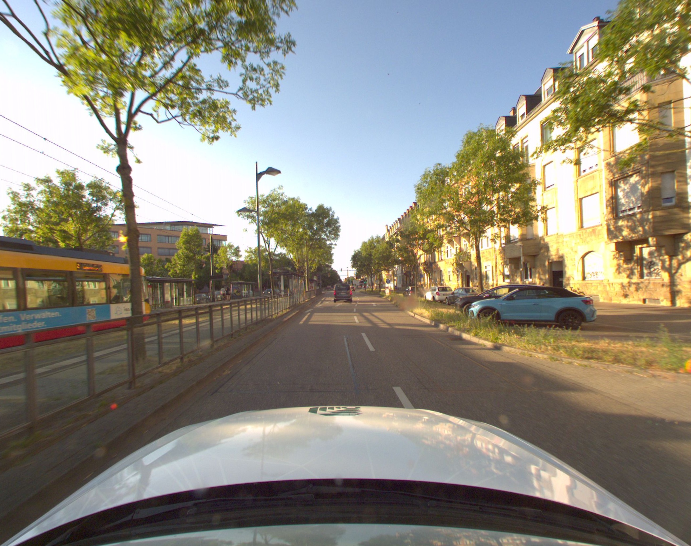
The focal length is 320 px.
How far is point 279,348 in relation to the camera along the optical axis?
761 centimetres

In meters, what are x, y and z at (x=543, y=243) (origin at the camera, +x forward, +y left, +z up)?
(26.65, -15.97, 2.29)

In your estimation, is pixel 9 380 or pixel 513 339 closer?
pixel 9 380

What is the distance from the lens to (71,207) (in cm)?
1570

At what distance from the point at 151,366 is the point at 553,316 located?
12745 millimetres

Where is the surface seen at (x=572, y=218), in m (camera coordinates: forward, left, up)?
(23.49, -16.01, 3.79)

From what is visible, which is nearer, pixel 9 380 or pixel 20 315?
pixel 9 380

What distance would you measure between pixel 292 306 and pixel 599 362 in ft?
56.6

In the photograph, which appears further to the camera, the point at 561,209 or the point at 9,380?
the point at 561,209

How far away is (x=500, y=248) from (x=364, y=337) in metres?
28.5

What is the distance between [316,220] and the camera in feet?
102

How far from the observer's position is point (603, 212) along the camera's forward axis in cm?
2091

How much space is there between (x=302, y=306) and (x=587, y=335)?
15.9m

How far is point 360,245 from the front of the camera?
6946 cm

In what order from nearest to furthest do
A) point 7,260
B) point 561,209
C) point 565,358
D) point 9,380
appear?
point 9,380, point 565,358, point 7,260, point 561,209

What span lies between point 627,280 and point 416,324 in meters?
15.2

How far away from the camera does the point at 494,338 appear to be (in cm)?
832

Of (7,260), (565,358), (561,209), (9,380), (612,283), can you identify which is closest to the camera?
(9,380)

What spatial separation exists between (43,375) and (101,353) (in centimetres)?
160

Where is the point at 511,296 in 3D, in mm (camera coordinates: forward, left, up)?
(12391, -6315, -895)

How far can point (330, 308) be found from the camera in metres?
21.7

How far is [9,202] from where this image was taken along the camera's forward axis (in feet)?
49.4

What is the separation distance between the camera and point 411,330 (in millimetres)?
10962
